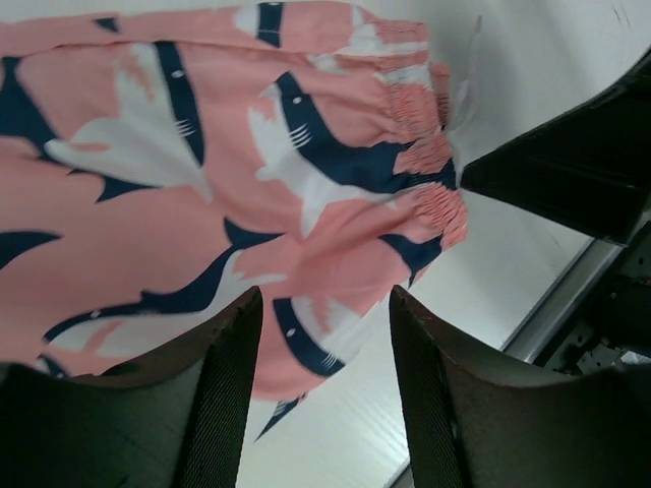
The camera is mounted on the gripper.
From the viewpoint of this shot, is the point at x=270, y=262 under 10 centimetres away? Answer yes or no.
no
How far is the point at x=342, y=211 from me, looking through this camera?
25.0 centimetres or so.
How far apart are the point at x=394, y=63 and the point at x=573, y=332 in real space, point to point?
approx 29.9 centimetres
